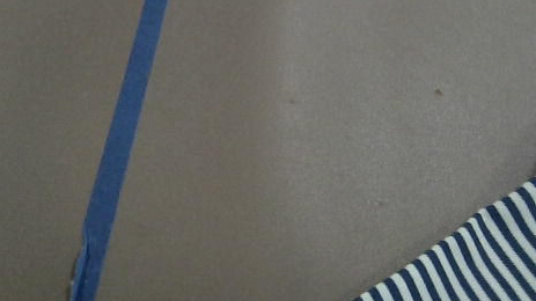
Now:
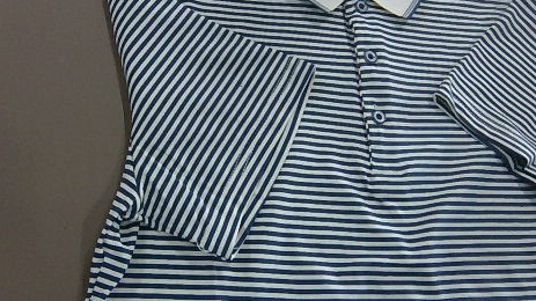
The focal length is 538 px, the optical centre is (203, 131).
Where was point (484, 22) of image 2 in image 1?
out of view
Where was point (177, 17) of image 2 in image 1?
out of view
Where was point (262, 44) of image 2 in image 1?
out of view
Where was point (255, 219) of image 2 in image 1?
out of view
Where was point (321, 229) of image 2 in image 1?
out of view
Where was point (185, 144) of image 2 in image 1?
out of view
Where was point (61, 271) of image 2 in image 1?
out of view
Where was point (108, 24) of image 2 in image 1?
out of view
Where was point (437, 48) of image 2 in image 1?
out of view
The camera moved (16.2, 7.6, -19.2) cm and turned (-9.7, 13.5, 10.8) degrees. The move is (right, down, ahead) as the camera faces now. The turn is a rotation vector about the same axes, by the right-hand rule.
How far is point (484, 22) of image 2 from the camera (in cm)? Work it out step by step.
Match in image 1: out of view, so can't triangulate
Depth ≈ 47.8 cm
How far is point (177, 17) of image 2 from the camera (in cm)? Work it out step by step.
Match in image 1: out of view, so can't triangulate
Depth ≈ 41.7 cm
